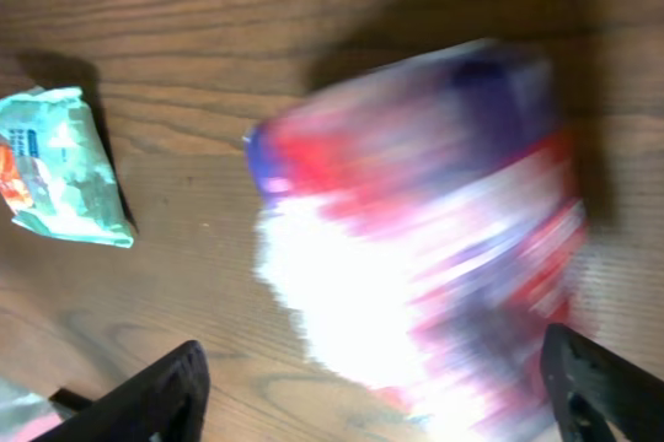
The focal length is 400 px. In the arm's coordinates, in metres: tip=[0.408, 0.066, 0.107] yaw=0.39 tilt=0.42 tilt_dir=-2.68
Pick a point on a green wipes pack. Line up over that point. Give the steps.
Green wipes pack: pixel (48, 163)
Spot straight below the gripper: (417, 272)
Error right in the picture ~ -0.267 m
Error up in the picture ~ -0.010 m, after correcting for the viewing angle (in raw pixels, the point is above the landing spot)
Picture right, in the arm's axes = (cos(yaw), sin(yaw)) = (cos(0.39), sin(0.39)) = (0.925, 0.380)
Picture up, in the arm's axes = (-sin(yaw), cos(yaw)) = (-0.380, 0.925)
Move = error right * picture right + error up * picture up = -0.267 * (0.925, 0.380) + (-0.010) * (-0.380, 0.925) = (-0.243, -0.111) m
New position = tip + move = (0.408, 0.066) + (-0.243, -0.111) = (0.165, -0.045) m
Distance to move = sqrt((-0.243)**2 + (-0.111)**2) = 0.267 m
Already lined up (within 0.02 m)? 0.267 >= 0.02, so no
